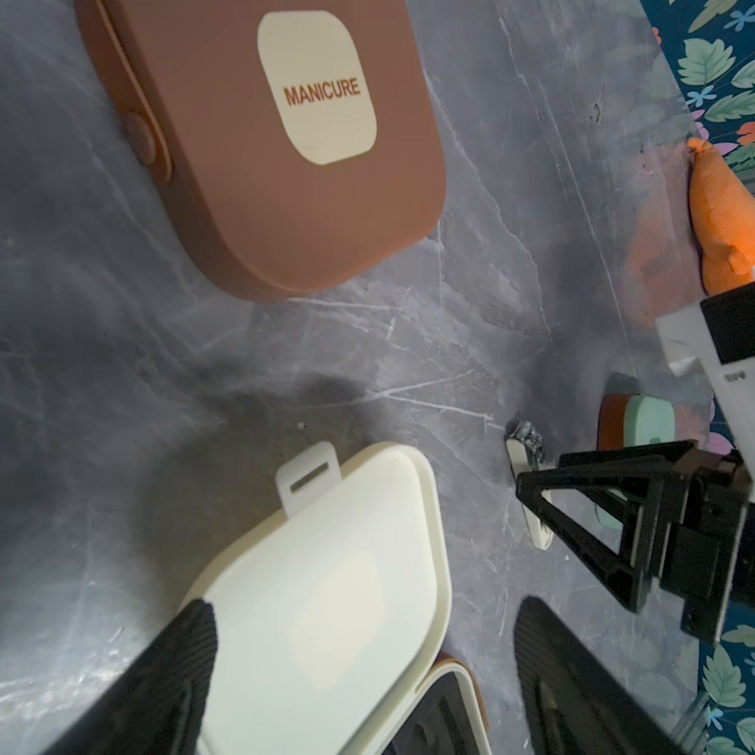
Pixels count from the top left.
(1) Fingertips: closer than 4 cm to the lid at (333, 601)? Reply YES or NO.
Solution: NO
